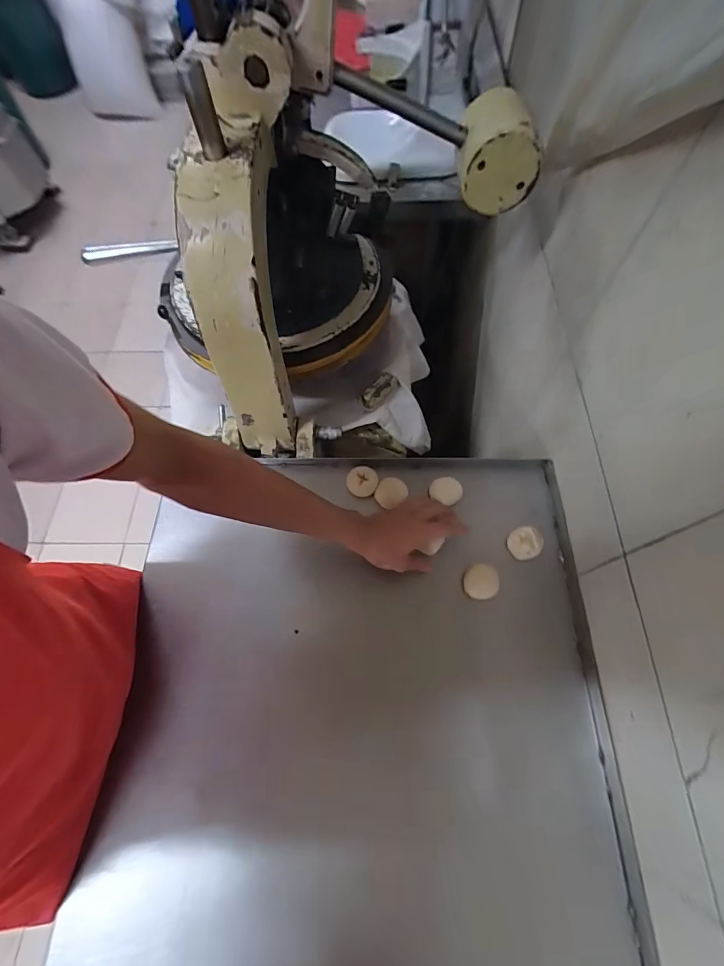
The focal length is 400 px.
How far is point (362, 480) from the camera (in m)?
0.618
